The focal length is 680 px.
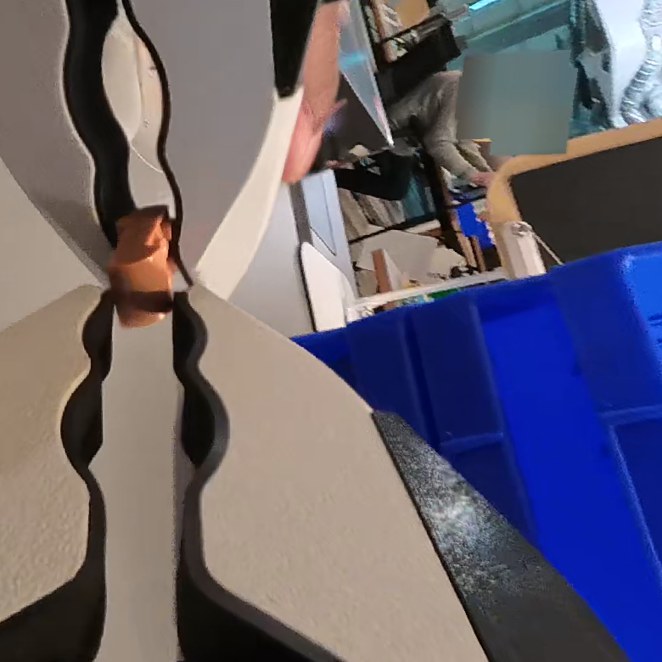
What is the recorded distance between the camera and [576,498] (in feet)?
0.83

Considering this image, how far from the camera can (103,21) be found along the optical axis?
13.3 centimetres

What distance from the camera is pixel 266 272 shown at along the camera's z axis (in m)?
0.48

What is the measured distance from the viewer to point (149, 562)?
0.25 m

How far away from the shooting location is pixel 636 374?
0.868ft
